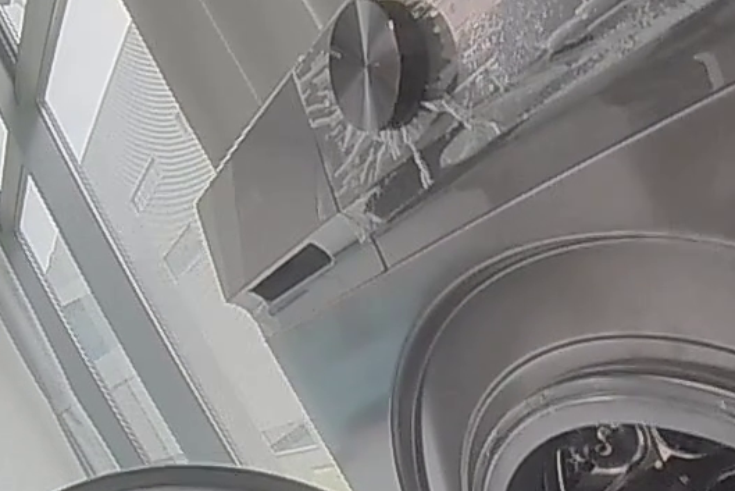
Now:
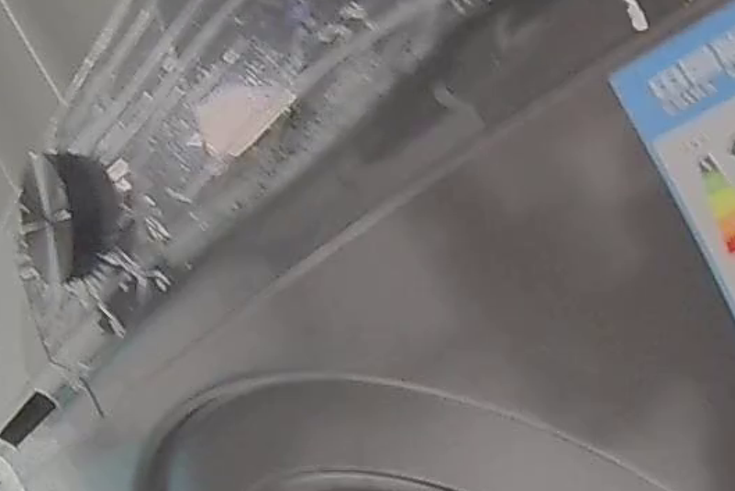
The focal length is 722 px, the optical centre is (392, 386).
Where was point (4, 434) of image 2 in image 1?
[259, 288]
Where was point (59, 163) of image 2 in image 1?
[388, 8]
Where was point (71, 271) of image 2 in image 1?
[389, 118]
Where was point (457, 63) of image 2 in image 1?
out of view
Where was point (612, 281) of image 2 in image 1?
out of view
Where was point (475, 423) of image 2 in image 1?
out of view
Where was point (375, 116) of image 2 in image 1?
out of view
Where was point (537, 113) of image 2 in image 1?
out of view
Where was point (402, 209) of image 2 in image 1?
out of view
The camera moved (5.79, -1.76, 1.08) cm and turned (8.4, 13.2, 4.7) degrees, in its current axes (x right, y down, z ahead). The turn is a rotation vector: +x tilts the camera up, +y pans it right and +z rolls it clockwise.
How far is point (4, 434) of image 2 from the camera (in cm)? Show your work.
Match in image 1: (259, 288)
Lens distortion: too large to triangulate
Estimated depth ≈ 46.7 cm
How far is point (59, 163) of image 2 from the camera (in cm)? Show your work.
Match in image 1: (388, 8)
Lens distortion: too large to triangulate
Estimated depth ≈ 27.9 cm
